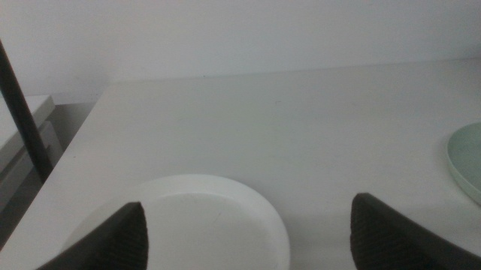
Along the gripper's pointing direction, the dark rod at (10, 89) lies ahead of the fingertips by 26.2 centimeters.
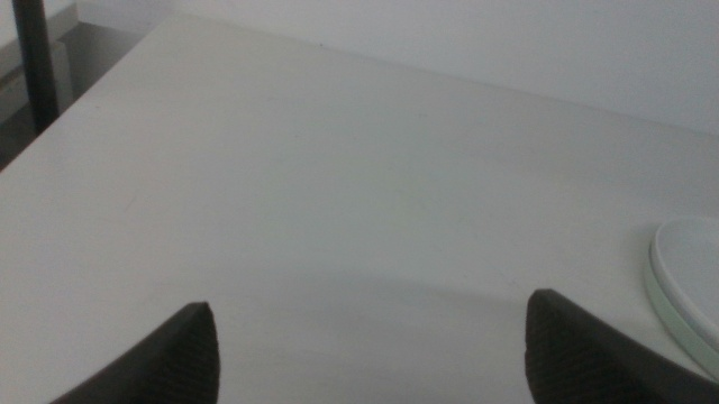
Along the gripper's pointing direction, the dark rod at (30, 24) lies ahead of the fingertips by 28.0 centimeters.
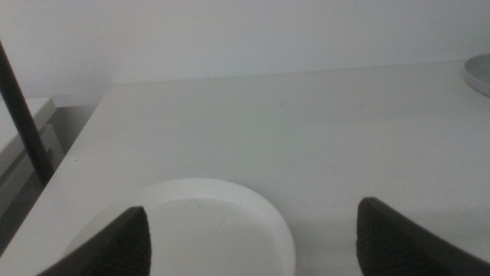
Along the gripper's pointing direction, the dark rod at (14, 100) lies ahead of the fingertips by 26.4 centimeters.
